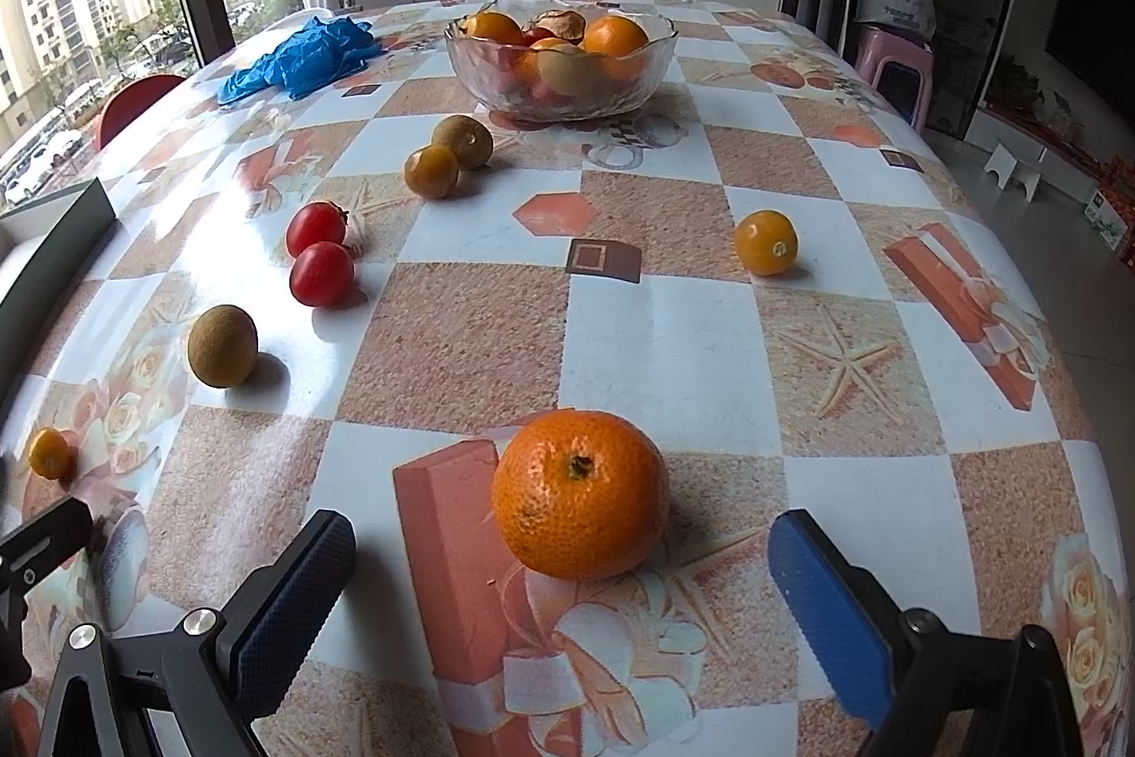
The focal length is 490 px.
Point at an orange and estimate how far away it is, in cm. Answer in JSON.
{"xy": [582, 482], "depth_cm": 9.0}
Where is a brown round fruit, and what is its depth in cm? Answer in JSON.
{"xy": [432, 172], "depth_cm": 18.2}
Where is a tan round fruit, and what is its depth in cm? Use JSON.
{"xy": [222, 338], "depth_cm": 12.4}
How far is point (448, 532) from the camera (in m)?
0.11
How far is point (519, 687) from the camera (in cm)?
9.2
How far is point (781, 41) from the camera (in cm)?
34.7
